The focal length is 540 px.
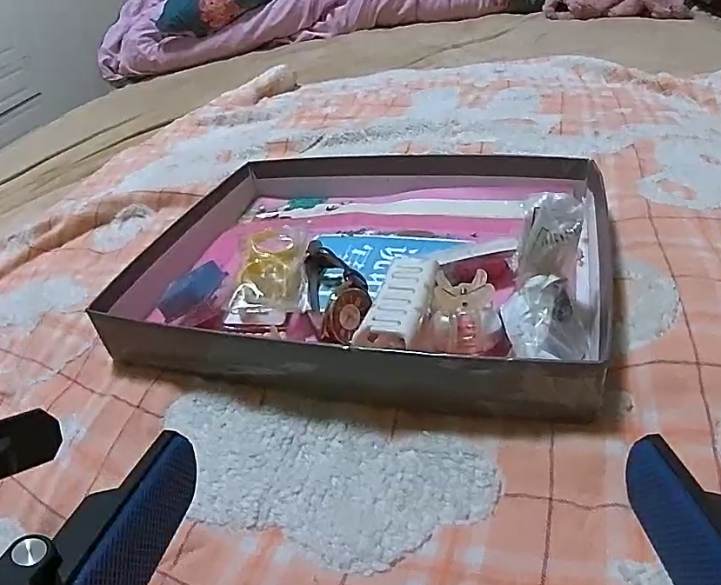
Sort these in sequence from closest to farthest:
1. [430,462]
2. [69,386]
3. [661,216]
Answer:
[430,462], [69,386], [661,216]

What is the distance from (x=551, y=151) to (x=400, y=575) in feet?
1.368

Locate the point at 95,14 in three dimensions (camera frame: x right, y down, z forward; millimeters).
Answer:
(-1490, -1504, 2379)

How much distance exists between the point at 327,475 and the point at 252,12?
1603 millimetres

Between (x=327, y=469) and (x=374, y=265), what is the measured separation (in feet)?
0.513

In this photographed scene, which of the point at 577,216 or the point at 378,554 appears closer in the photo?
the point at 378,554

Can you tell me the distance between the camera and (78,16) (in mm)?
2278

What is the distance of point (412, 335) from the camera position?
242 mm

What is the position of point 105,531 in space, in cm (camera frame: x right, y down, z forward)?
(-4.4, 4.0, 7.7)

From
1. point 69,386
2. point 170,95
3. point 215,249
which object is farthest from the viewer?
point 170,95

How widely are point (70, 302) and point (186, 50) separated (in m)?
1.408

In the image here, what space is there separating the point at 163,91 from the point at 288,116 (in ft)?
2.489

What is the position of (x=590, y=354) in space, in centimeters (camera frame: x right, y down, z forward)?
(10.8, 2.9, 23.3)

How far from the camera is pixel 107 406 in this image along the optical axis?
0.298 m

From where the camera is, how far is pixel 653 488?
0.092m

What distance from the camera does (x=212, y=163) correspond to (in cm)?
62.2

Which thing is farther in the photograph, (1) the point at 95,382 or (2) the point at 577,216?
(1) the point at 95,382

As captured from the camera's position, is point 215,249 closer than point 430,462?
No

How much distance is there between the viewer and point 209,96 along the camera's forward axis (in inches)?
41.96

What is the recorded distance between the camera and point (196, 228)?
415mm

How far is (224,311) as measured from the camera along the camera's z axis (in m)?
0.329

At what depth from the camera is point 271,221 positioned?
447mm

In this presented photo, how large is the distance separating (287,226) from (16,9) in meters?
2.548
